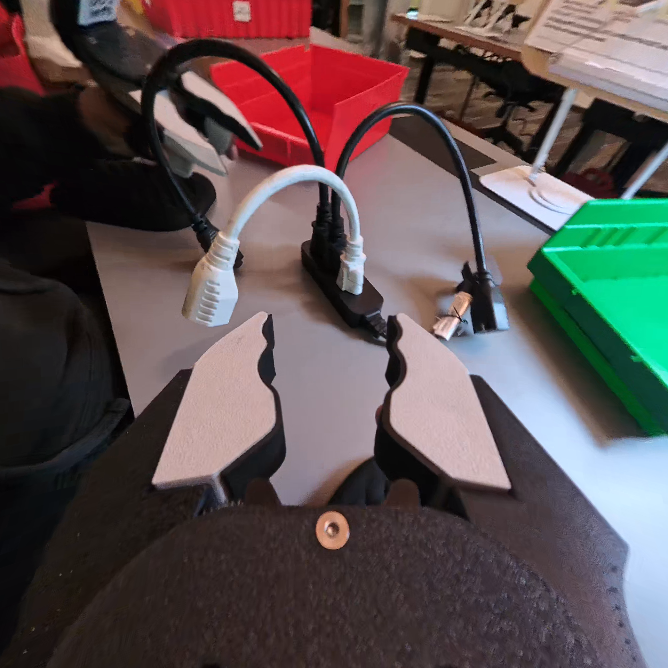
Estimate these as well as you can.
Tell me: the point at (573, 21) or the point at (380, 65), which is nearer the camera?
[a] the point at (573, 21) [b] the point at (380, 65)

[a] the point at (573, 21)

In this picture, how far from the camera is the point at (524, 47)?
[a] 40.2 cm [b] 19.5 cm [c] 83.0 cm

[a] 40.2 cm

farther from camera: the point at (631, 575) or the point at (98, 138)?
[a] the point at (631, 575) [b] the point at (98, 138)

[b] the point at (98, 138)

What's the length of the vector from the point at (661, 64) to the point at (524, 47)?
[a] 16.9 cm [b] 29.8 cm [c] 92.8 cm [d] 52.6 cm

[a] 16.9 cm

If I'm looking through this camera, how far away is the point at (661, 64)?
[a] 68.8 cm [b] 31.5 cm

[b] 31.5 cm

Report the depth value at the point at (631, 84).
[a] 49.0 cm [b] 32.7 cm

[b] 32.7 cm

